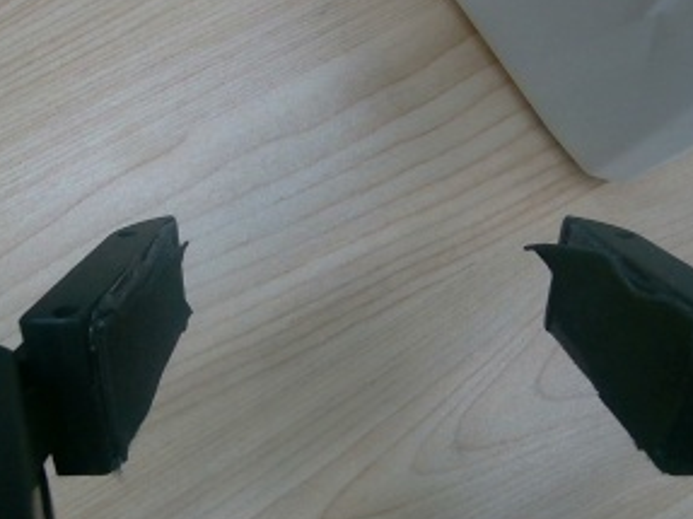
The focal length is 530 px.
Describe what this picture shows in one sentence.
Two black gripper fingers are held open above a pale wood-grain surface, with part of a plain whitish-grey object visible in the top right corner.
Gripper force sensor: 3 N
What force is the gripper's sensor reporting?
3 N
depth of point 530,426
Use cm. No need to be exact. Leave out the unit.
16
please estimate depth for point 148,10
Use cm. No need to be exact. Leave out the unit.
19
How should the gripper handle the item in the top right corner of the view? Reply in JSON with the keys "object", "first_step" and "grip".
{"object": "whitish-grey object, partly out of view", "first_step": "move towards the top right until the whole object is in view", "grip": "close gently on opposite sides if it fits between the fingers"}
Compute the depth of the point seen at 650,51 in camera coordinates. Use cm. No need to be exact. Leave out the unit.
12
